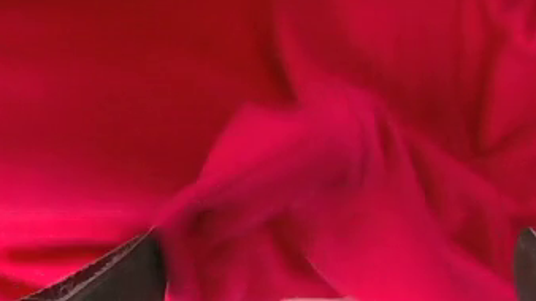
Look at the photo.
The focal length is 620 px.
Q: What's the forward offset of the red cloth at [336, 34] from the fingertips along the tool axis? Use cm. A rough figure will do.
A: 10 cm
